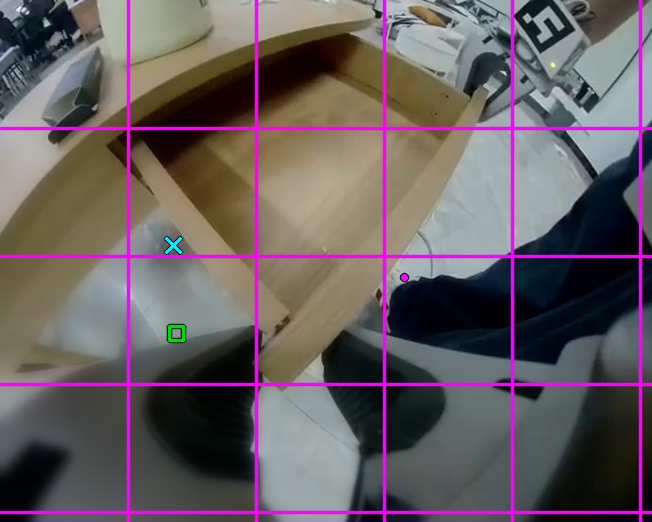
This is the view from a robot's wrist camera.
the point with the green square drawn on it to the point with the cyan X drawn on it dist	25.7 cm.
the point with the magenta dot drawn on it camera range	57.2 cm.
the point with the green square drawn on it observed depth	44.9 cm.
